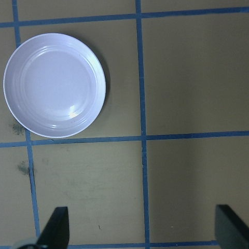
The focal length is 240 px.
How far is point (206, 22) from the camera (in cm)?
45.8
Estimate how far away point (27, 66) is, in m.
0.474
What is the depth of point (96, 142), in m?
0.499
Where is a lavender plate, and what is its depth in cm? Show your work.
Pixel: (55, 85)
Edge pixels: (54, 33), (54, 138)
Size in pixels = 138 - 33 = 105 px
Physical size ≈ 20.0 cm
Distance from the camera = focal length · physical size / size in pixels = 240 · 20.0 / 105 = 45.7 cm
